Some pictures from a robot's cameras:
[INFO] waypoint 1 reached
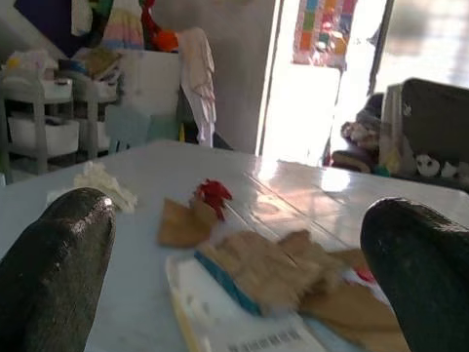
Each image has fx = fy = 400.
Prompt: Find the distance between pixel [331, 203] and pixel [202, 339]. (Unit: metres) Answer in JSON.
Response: {"result_m": 0.457}

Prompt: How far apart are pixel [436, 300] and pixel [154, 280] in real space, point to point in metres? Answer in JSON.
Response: {"result_m": 0.342}

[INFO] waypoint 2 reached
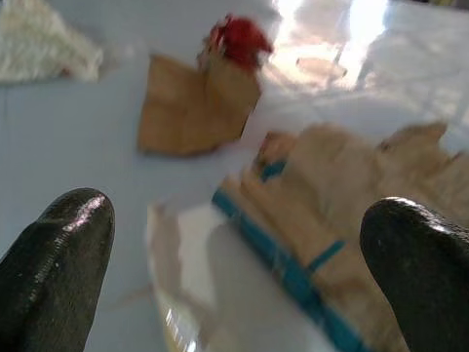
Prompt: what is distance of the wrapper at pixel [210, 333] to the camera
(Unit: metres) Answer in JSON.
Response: {"result_m": 0.142}

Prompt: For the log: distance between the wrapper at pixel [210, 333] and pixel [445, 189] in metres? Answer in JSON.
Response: {"result_m": 0.151}

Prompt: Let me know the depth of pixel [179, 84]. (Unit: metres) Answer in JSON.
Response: {"result_m": 0.293}

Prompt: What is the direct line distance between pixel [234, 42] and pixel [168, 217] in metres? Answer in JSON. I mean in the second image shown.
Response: {"result_m": 0.197}

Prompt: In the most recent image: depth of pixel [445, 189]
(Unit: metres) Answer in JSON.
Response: {"result_m": 0.218}

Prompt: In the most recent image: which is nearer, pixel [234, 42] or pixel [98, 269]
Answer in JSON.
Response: {"result": "pixel [98, 269]"}

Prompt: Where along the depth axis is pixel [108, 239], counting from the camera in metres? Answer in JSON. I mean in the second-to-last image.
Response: {"result_m": 0.095}

